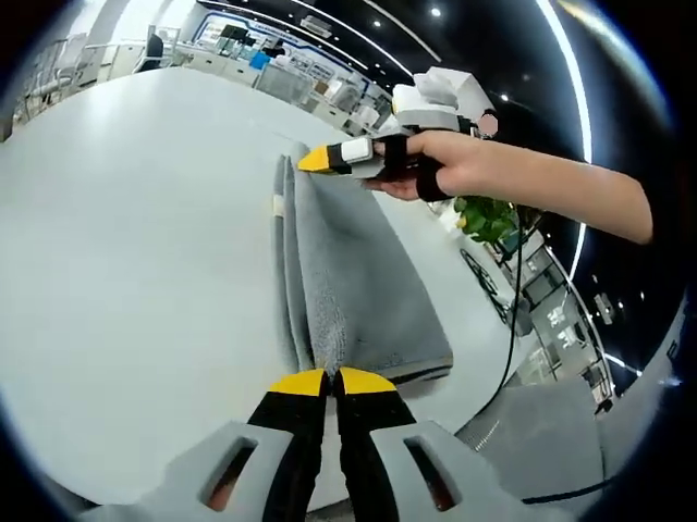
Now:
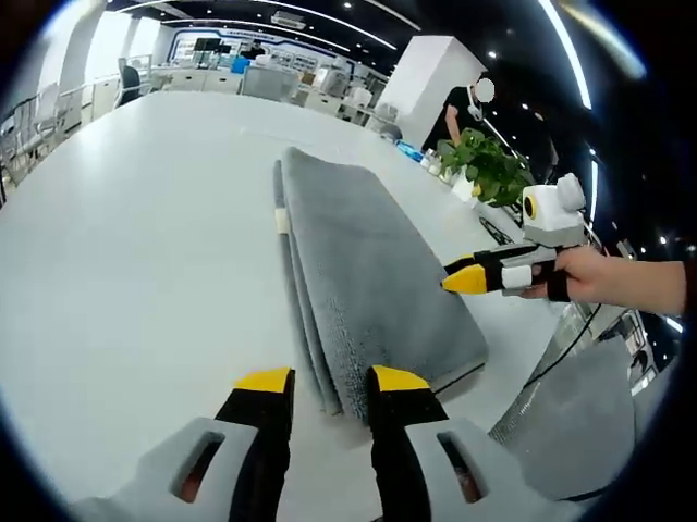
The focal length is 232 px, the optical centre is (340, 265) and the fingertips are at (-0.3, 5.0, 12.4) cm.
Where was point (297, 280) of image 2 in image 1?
[287, 263]
